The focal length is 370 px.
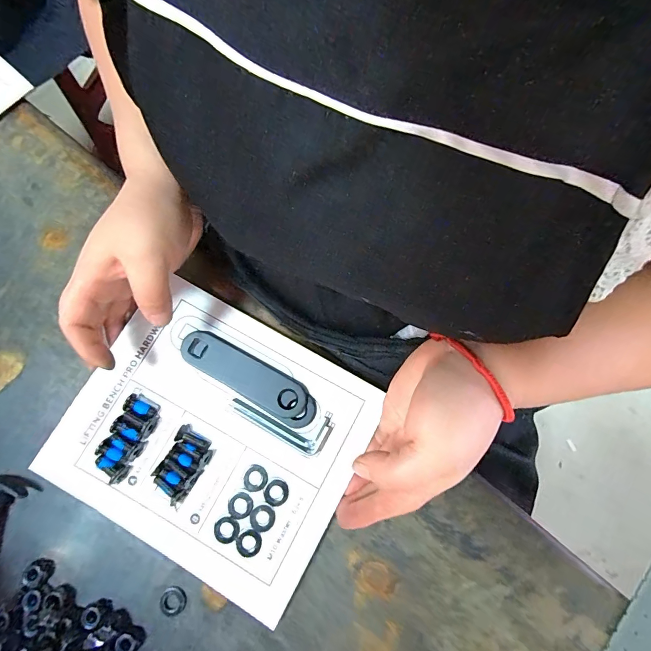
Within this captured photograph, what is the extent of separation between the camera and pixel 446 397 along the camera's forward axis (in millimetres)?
208

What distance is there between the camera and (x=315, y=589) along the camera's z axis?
0.282 m

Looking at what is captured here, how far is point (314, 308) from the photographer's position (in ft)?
0.979

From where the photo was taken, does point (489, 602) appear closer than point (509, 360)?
No

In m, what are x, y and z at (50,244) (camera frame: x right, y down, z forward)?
(-0.262, -0.077, 0.349)

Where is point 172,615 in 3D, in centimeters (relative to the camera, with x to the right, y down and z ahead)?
(-11.7, 22.1, 27.9)

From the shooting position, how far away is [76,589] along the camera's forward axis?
0.283m

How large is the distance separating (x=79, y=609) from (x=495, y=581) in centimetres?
31.7

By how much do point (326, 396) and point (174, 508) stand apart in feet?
0.477

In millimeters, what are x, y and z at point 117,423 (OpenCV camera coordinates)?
(-162, 76, 285)

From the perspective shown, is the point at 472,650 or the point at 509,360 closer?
the point at 509,360

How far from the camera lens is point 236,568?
0.908ft

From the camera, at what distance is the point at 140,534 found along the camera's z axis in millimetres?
288

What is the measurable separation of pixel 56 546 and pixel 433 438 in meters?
0.312

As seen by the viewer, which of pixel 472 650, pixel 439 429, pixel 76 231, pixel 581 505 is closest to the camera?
pixel 439 429

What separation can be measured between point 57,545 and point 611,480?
1.409m

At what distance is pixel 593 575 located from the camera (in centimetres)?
28.5

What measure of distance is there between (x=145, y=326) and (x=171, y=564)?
192 mm

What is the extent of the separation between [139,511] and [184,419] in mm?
77

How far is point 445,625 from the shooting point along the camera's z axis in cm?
27.6

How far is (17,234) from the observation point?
354 millimetres

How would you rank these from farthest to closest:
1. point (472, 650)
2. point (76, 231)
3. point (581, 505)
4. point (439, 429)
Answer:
1. point (581, 505)
2. point (76, 231)
3. point (472, 650)
4. point (439, 429)

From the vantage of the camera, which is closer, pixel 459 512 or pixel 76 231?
pixel 459 512
